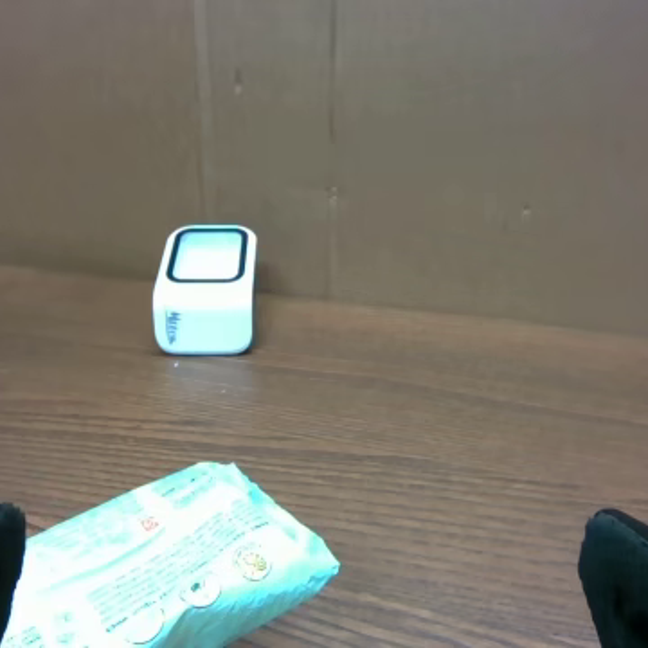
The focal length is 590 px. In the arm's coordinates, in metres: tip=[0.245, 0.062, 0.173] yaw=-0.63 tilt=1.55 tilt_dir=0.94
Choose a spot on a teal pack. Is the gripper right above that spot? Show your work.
Teal pack: at (166, 558)
Spot straight below the gripper: below the picture
Error right in the picture ~ -0.045 m
Error up in the picture ~ 0.067 m
Picture right, in the arm's axes = (cos(yaw), sin(yaw)) = (cos(-0.63), sin(-0.63)) = (0.808, -0.589)
Picture up, in the arm's axes = (-sin(yaw), cos(yaw)) = (0.589, 0.808)
Move = error right * picture right + error up * picture up = -0.045 * (0.808, -0.589) + 0.067 * (0.589, 0.808) = (0.003, 0.081) m
New position = tip + move = (0.245, 0.062) + (0.003, 0.081) = (0.248, 0.143) m
Distance to move = sqrt(0.003**2 + 0.081**2) = 0.081 m
Lined up (within 0.02 m)? 0.081 >= 0.02, so no
